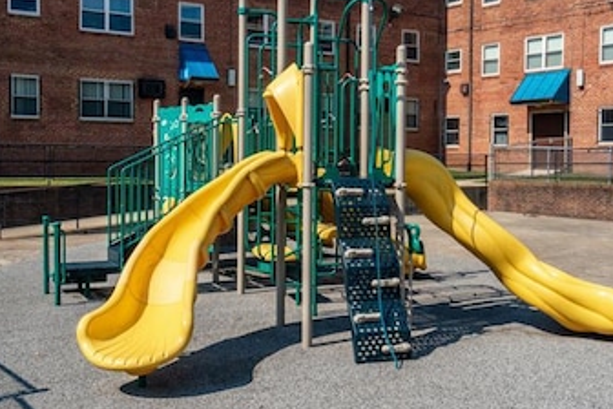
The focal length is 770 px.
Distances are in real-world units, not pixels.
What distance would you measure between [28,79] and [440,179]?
20494mm

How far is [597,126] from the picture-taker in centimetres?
3002

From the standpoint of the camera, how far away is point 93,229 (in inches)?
757

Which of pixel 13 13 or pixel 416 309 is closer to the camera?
pixel 416 309

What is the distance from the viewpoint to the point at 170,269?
23.8ft

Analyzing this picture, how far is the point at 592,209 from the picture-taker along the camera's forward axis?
23.1 m

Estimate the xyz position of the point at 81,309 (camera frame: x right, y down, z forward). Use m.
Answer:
(-2.83, 1.32, 9.77)

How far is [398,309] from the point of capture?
7759 mm

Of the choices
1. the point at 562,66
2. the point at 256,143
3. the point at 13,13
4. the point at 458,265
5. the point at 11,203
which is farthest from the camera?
the point at 562,66

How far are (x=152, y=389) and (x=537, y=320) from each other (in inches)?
200

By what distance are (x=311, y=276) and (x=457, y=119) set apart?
2905cm

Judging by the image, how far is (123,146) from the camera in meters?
27.6

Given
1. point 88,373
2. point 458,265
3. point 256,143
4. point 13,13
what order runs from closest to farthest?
point 88,373, point 256,143, point 458,265, point 13,13

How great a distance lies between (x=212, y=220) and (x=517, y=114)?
2763 cm

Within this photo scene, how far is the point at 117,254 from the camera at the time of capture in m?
11.0

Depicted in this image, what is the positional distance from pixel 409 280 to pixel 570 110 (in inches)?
970

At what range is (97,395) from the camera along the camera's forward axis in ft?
21.1

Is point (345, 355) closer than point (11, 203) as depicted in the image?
Yes

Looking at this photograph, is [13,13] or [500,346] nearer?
[500,346]

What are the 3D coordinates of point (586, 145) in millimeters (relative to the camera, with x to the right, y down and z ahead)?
(11014, -2338, 30305)

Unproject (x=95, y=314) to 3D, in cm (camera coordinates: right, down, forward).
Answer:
(-184, 96, 678)

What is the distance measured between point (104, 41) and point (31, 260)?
49.9 feet

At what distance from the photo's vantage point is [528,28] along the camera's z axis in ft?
107
